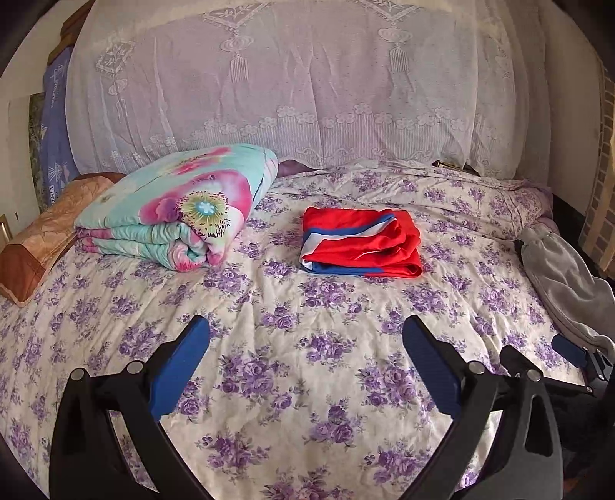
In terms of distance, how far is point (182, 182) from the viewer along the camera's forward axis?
407mm

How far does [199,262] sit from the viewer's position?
0.357 metres

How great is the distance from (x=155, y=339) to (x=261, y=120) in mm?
609

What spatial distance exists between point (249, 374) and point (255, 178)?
41.0 centimetres

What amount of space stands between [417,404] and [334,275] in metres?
0.237

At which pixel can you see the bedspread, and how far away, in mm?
(308,346), 271 mm

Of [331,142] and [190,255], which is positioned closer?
[190,255]

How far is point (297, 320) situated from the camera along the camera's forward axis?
0.307 m

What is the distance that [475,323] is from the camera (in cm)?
28.7

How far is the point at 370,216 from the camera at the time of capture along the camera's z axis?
0.460 m

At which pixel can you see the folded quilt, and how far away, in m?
(177, 215), 0.330 m

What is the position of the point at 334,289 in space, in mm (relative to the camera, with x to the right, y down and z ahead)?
(44, 55, 355)

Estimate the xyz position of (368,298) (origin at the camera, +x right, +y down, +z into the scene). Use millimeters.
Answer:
(93, 68, 337)

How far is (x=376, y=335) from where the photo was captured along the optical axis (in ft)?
0.917

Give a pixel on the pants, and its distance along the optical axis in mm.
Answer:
(361,246), 382 mm

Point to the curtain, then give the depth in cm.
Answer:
[292,77], 52.0 cm

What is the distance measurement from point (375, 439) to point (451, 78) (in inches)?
30.73

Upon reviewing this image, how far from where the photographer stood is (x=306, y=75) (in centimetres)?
51.7

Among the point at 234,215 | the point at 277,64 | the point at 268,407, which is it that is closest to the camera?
the point at 268,407

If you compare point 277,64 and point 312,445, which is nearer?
point 312,445

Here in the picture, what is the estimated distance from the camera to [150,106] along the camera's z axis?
1.736ft
